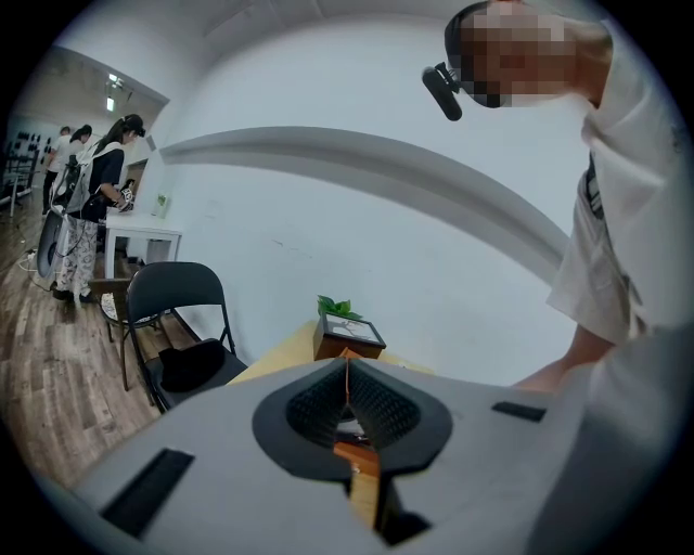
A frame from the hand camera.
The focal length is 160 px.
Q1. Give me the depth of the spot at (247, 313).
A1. 84.1 centimeters

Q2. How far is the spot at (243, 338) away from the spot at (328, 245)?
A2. 77.1 centimeters

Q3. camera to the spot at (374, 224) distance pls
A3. 64.6 centimeters

